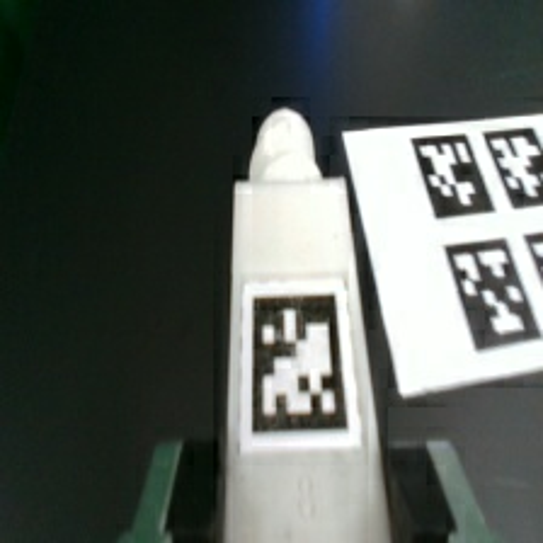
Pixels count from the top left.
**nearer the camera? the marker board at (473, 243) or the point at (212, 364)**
point at (212, 364)

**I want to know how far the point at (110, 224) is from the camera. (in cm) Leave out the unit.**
24.3

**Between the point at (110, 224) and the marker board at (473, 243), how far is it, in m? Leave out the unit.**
0.240

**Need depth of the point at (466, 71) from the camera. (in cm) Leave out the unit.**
33.5

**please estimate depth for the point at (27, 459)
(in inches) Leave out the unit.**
7.4

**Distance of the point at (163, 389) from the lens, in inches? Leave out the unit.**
8.1

